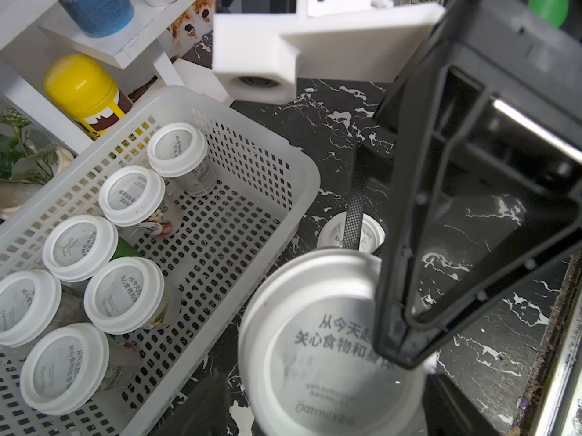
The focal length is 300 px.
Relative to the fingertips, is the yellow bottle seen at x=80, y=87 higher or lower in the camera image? higher
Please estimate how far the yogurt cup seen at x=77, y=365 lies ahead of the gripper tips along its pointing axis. 4.8 inches
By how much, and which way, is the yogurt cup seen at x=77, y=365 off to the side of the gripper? left by 8.9 inches
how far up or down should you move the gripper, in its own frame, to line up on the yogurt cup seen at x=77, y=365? down by 5.5 inches
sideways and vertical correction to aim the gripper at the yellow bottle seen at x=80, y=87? left by 11.8 inches, up by 2.5 inches
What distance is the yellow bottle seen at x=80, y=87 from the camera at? 14.1 inches
